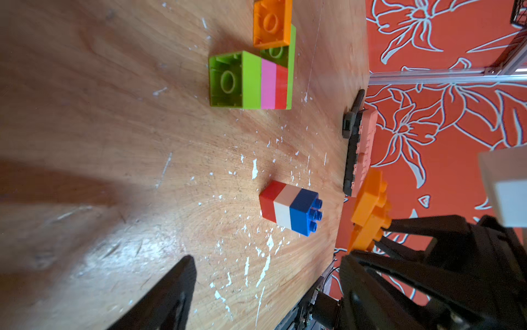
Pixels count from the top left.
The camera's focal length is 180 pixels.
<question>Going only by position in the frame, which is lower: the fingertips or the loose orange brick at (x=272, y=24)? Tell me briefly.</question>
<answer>The fingertips are lower in the frame.</answer>
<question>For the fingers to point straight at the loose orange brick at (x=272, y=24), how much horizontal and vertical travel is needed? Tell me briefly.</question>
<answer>Move 5mm right and 112mm up.</answer>
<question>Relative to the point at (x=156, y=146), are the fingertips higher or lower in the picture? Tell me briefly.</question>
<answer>The fingertips are lower in the picture.</answer>
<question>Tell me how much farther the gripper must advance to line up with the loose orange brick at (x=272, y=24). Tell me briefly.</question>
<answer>Something like 116mm.</answer>
